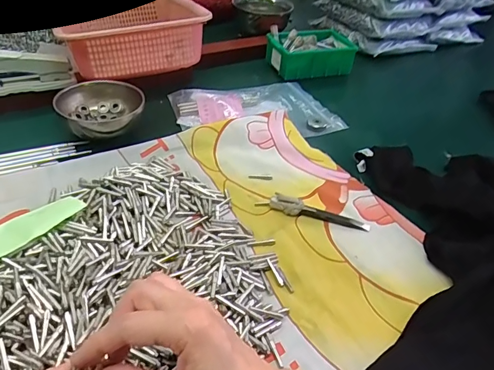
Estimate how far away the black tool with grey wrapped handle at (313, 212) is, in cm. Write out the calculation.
Opposite edges: (260, 202), (368, 231)
Real size ≈ 12.2 cm
Size in pixels = √((368 − 260)² + (231 − 202)²) = 112 px
Focal length ≈ 410 px
Distance = focal length × real size ÷ size in pixels = 410 × 12.2 ÷ 112 = 44.7 cm
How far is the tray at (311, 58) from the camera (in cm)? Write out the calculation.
Opposite edges: (265, 58), (357, 50)
Real size ≈ 17.2 cm
Size in pixels = √((357 − 265)² + (58 − 50)²) = 92 px
Distance = focal length × real size ÷ size in pixels = 410 × 17.2 ÷ 92 = 76.7 cm
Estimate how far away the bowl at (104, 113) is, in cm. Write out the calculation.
Opposite edges: (52, 106), (144, 106)
Real size ≈ 11.9 cm
Size in pixels = 144 − 52 = 92 px
Distance = focal length × real size ÷ size in pixels = 410 × 11.9 ÷ 92 = 53.0 cm
